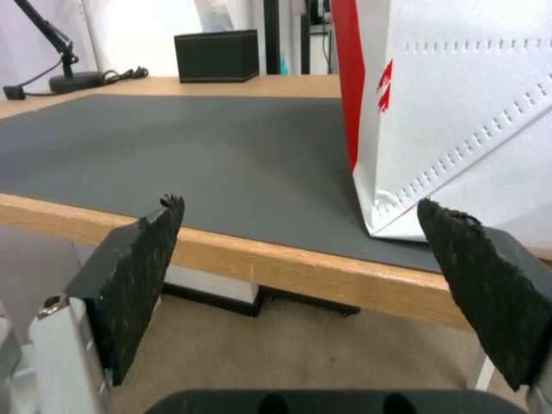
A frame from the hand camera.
**Question:** i need the depth for the black tissue box at (217, 55)
Use cm. Answer in JSON.
**Answer:** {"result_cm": 74.0}

**Question:** Give the range difference of point (171, 100) relative to point (119, 298). Use cm. Answer in JSON.
**Answer:** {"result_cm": 54.9}

**Question:** Judging by depth only, is point (95, 52) nearer to the viewer than point (401, 145)? Answer in JSON.
**Answer:** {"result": false}

**Question:** Tell me the distance from the camera to the table at (288, 271). Use cm. Answer in JSON.
**Answer:** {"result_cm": 22.4}

